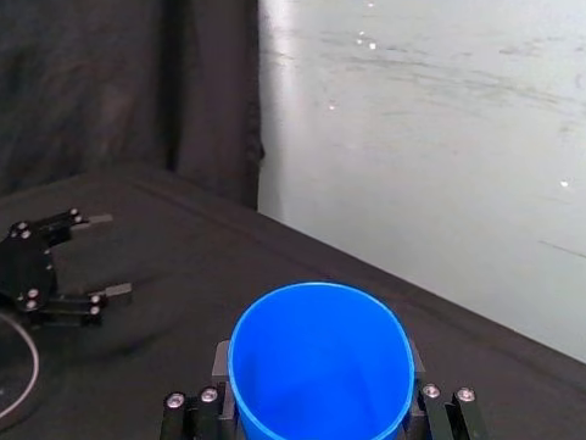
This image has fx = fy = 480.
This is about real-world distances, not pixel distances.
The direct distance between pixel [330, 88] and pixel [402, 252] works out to 32.0 centimetres.
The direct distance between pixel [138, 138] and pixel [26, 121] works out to 18.5 centimetres.
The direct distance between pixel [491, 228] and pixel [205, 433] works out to 65.5 centimetres.
